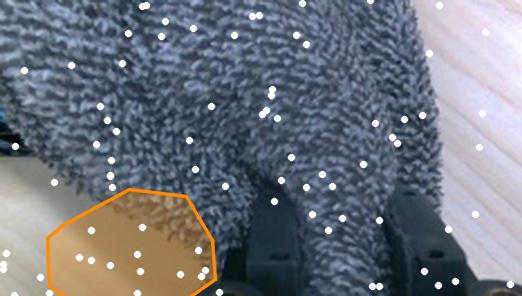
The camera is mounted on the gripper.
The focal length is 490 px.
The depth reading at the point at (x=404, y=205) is 9.0 cm.
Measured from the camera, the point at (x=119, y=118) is 8.8 cm away.
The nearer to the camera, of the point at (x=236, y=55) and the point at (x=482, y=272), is the point at (x=236, y=55).
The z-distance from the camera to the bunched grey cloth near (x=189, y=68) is 9.0 cm.
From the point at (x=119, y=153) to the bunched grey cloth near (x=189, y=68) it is 2.0 cm.
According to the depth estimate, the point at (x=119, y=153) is 8.8 cm from the camera.
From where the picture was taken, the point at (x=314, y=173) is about 9.1 cm away.
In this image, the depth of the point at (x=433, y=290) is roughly 7.3 cm.
